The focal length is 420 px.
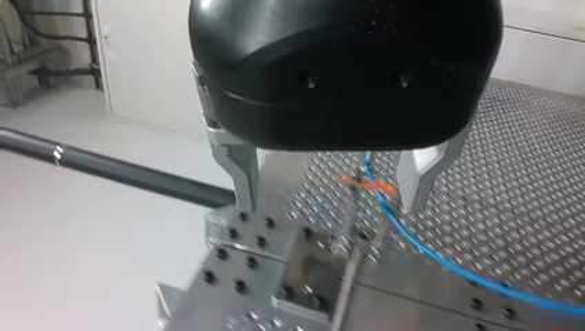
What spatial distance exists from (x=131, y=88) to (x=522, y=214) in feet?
5.363

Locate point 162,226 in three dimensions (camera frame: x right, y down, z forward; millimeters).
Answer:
(-451, 162, 1403)

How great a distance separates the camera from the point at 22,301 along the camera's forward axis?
112.8cm

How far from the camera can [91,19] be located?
6.120ft

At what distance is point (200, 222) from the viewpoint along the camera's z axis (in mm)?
1441

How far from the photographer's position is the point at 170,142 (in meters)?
1.791

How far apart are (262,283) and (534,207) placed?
0.380 meters

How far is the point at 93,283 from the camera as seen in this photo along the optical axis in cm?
120.7

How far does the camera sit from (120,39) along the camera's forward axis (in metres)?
1.652

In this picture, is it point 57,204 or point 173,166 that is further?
point 173,166

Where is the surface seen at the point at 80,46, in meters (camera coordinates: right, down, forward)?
(-1.003, -0.613, 1.950)

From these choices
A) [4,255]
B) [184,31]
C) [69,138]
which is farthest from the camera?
[69,138]

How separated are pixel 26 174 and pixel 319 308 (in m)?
1.536

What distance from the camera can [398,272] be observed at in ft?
1.370

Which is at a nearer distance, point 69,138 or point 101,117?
point 69,138

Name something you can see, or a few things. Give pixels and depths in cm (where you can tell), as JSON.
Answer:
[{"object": "cable", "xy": [427, 251]}, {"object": "thin post", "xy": [349, 269], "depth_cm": 41.0}, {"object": "orange clip", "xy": [373, 186], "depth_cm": 53.5}]

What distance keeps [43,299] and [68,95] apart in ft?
3.915

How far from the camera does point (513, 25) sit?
49.82 inches
